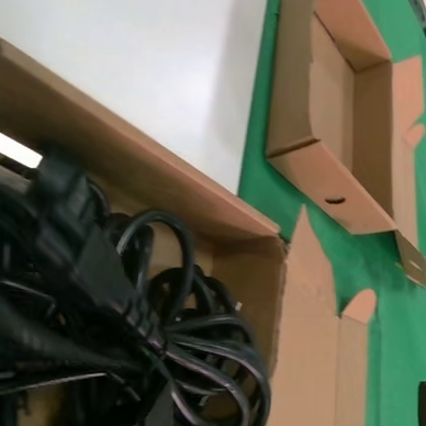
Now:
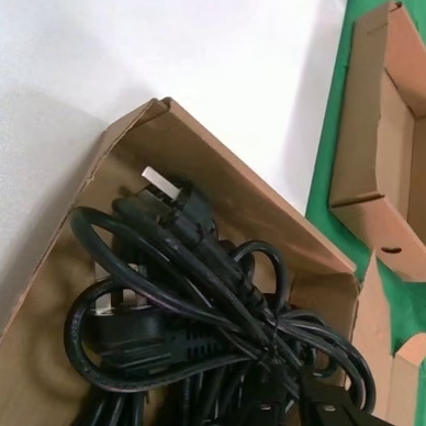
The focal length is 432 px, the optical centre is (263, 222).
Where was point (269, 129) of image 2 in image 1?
[195, 76]
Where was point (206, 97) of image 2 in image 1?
[119, 38]
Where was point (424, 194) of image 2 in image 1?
[367, 147]
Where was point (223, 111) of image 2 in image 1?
[140, 55]
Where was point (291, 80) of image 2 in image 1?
[217, 27]
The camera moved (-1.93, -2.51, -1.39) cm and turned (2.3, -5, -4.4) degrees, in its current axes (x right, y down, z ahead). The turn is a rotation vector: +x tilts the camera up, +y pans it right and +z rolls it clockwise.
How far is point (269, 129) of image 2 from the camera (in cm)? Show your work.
Match in image 1: (195, 76)
Lens distortion: small
With the camera's turn undone = (195, 76) rotated by (-2.3, 5, 4.4) degrees = (244, 93)
Shift in y = 93 - 129 = -36 px
Pixels from centre = 93 - 222 = -129 px
Depth = (focal length * move down - pixels from centre * move ahead) / shift = (432 * (-2.51) - (-129) * (-1.39)) / (-36) = (-1084.32 - 179.31) / (-36) = -1263.63 / (-36) = 35.1 cm
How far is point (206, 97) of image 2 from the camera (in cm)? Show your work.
Match in image 1: (119, 38)
Lens distortion: small
With the camera's turn undone = (119, 38) rotated by (-2.3, 5, 4.4) degrees = (175, 53)
Shift in y = 53 - 97 = -44 px
Pixels from centre = 53 - 222 = -169 px
Depth = (focal length * move down - pixels from centre * move ahead) / shift = (432 * (-2.51) - (-169) * (-1.39)) / (-44) = (-1084.32 - 234.91) / (-44) = -1319.23 / (-44) = 30.0 cm
